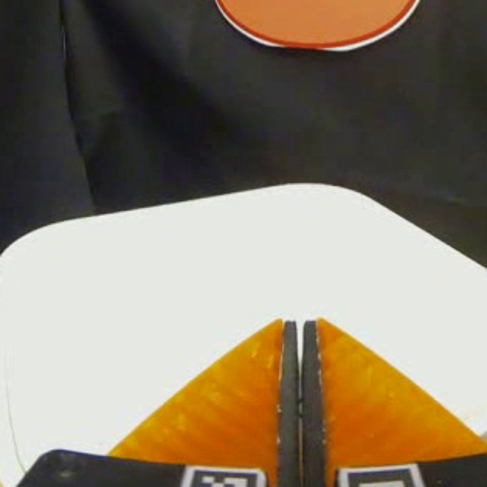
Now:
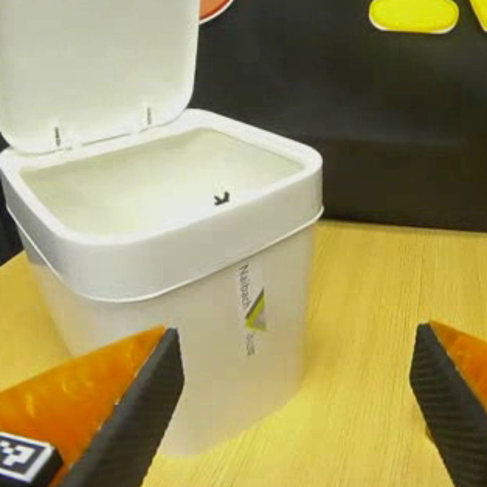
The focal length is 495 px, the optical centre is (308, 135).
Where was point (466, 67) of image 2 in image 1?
out of view
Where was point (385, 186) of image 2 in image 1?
out of view
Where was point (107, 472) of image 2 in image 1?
on the gripper
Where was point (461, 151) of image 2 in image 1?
out of view
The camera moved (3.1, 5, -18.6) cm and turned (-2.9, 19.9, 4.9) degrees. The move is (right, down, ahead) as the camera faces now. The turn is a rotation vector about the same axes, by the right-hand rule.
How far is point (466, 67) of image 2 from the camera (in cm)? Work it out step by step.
Same point in image 1: out of view, so can't triangulate
Estimated depth: about 61.2 cm
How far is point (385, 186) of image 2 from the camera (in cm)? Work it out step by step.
Same point in image 1: out of view, so can't triangulate
Estimated depth: about 71.3 cm
